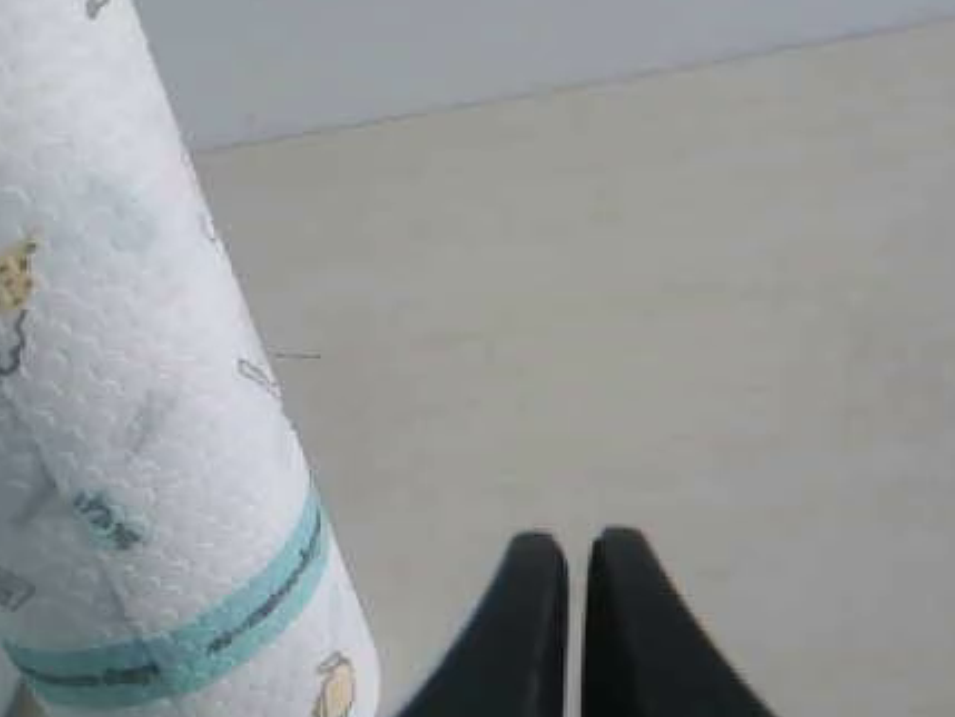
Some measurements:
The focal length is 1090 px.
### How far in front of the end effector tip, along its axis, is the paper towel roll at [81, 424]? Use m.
0.102 m

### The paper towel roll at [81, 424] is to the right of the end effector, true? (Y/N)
N

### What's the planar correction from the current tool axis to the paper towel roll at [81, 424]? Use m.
left by 0.100 m / down by 0.027 m

